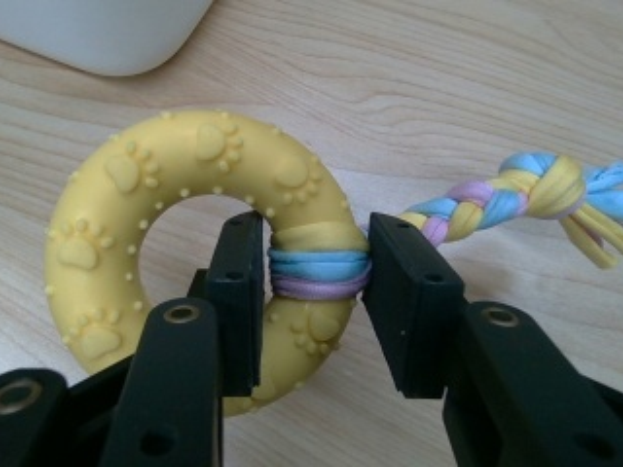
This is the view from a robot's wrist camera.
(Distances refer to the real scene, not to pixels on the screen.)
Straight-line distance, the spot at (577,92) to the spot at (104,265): 203 millimetres.
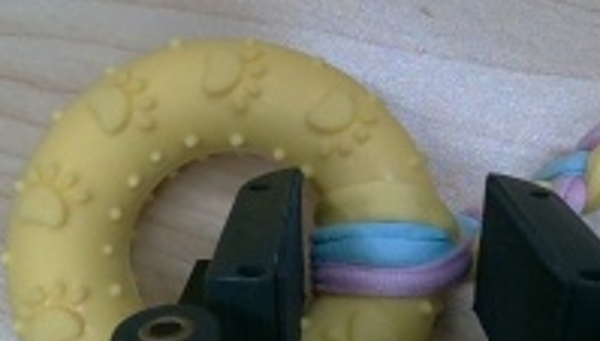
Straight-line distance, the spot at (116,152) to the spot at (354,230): 42 millimetres.
